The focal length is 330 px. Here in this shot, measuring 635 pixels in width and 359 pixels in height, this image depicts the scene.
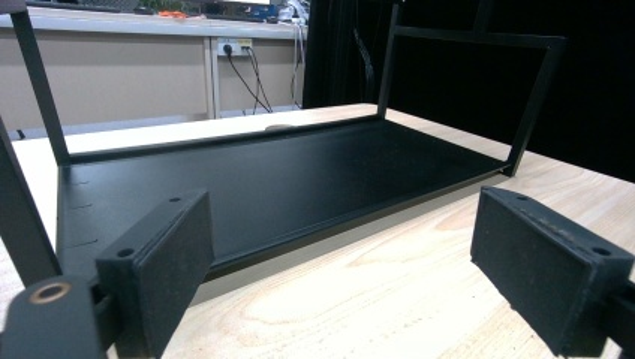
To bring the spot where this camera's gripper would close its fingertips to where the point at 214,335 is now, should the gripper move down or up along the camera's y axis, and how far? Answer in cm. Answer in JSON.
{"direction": "down", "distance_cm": 6.1}

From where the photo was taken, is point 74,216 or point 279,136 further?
point 279,136

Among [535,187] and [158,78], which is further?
[158,78]

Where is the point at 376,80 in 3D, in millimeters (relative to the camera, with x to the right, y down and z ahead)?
(255, -414, 1351)

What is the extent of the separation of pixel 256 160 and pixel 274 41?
4.539ft

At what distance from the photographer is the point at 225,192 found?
23.9 centimetres

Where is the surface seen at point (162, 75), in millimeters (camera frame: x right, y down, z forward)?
(-623, -423, 1316)

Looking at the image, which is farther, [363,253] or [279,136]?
[279,136]

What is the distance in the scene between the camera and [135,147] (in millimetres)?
282

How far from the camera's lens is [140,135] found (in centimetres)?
35.2

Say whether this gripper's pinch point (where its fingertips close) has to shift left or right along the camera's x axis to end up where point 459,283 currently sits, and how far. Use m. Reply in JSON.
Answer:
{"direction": "right", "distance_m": 0.070}

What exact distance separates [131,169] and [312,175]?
14.7 cm

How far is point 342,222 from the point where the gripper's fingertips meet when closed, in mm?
96

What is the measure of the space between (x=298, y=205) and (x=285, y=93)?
150.9cm

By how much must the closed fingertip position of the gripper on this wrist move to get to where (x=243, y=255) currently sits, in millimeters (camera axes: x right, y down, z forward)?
(-48, 33, 56)

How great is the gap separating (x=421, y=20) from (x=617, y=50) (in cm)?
57.5

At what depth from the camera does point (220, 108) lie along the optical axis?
1511 mm

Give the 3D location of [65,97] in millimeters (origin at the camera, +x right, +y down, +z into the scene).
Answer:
(-918, -299, 1181)

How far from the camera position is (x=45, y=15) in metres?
1.076

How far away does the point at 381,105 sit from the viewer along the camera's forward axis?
0.441 m

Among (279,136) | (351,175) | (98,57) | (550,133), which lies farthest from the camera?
(98,57)

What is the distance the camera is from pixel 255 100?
1587 millimetres

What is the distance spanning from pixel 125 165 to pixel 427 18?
114.0cm

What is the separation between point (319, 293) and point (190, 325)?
6.2 cm

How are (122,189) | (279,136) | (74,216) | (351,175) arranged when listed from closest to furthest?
(74,216) → (122,189) → (351,175) → (279,136)

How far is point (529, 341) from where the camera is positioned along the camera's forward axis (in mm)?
150

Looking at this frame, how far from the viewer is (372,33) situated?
1287mm
